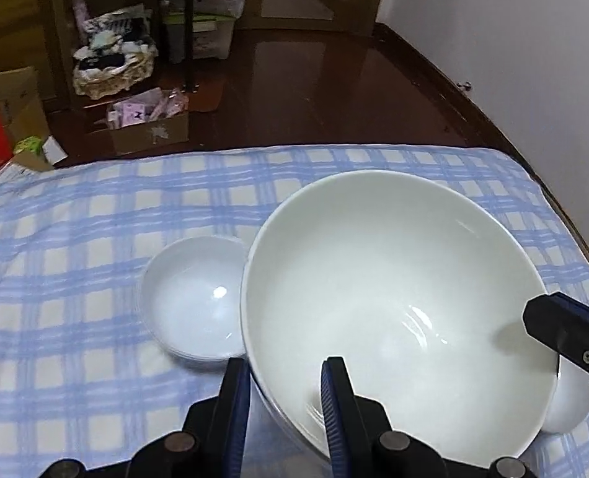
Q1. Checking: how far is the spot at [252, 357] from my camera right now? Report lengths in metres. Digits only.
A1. 0.116

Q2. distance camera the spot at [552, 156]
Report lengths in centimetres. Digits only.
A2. 112.0

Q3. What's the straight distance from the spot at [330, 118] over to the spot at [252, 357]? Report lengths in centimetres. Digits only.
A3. 132.4

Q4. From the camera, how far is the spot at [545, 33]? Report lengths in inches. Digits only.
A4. 39.4

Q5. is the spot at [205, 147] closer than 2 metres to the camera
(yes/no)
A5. yes

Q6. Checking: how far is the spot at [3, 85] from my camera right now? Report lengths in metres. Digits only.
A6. 0.834

